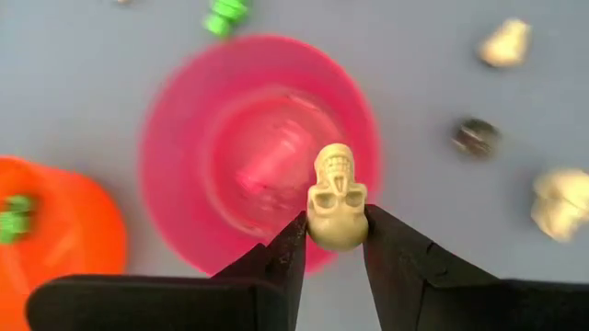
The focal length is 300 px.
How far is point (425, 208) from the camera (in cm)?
16.8
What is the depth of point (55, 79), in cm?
21.6
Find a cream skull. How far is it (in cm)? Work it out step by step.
Position in the image: (336, 197)
Opposite edges: (335, 143), (338, 249)
Apparent size = sqrt((338 - 335)^2 + (249 - 143)^2) = 106 px
True size: about 3.7 cm
Depth = focal length * true size / apparent size = 300 * 3.7 / 106 = 10.5 cm
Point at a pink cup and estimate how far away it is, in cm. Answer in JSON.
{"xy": [262, 101], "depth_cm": 18.5}
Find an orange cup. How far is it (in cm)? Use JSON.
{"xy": [80, 233], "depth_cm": 16.1}
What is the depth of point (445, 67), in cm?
16.8
